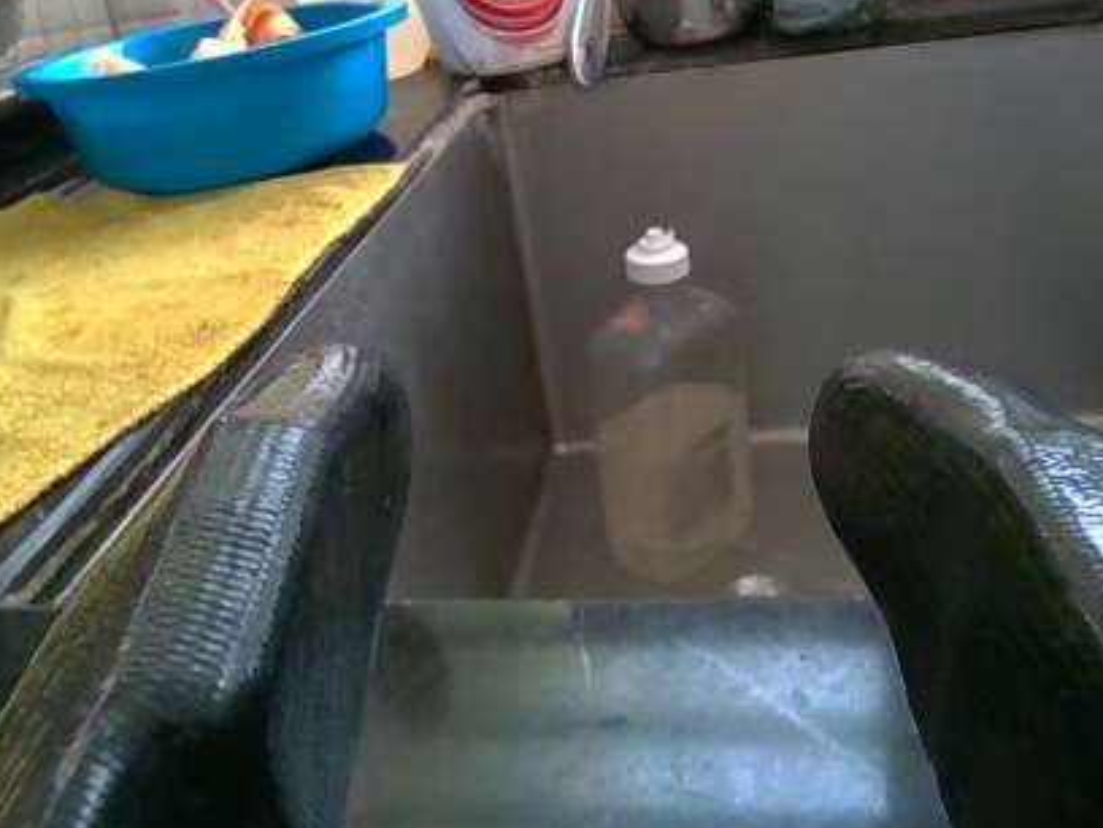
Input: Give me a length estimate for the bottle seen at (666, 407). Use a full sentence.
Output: A ruler laid along the bottle seen at (666, 407) would read about 16.7cm.
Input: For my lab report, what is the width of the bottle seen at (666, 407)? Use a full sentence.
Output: The true width of the bottle seen at (666, 407) is 7.4cm.
